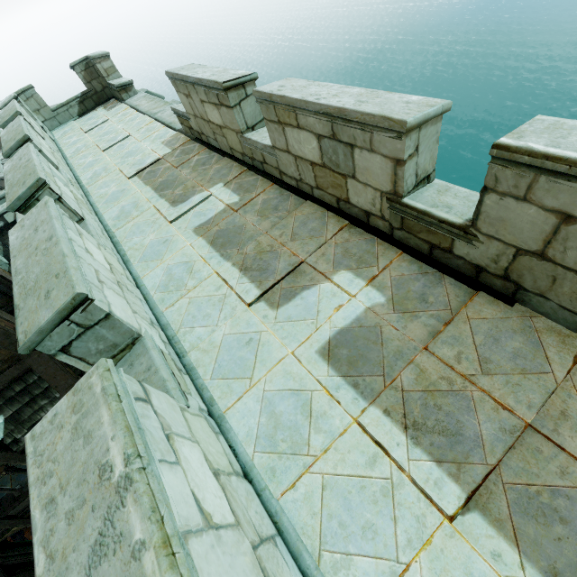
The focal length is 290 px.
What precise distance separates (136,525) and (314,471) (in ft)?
4.92

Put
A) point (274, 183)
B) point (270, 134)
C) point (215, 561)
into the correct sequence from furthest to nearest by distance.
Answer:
1. point (274, 183)
2. point (270, 134)
3. point (215, 561)

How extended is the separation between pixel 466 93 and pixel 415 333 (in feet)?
256

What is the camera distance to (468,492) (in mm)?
2000

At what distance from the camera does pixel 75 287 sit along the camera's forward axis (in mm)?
2277

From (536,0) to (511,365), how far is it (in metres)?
111

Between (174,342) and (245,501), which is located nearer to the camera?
(245,501)

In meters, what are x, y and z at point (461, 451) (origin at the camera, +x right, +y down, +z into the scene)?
(1.28, 1.21, 2.14)

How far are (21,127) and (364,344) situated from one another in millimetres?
8400

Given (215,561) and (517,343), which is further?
(517,343)

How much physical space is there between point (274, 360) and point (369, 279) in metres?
1.38

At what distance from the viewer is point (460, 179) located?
47.4 meters

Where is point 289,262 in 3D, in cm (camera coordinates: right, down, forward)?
(2, -33, 371)

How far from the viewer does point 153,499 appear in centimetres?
125

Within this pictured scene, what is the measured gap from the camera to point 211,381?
3027 mm

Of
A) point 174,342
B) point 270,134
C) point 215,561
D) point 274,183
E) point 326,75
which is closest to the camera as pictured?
point 215,561

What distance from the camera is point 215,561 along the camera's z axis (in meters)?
1.29

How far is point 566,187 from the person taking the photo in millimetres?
1780

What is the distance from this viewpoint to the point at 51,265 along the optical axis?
2.61 metres

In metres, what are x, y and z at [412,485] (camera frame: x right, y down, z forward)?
(0.91, 1.45, 2.12)

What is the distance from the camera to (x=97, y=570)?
1.18 meters

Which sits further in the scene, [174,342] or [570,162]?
[174,342]

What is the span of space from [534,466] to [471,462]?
40 cm
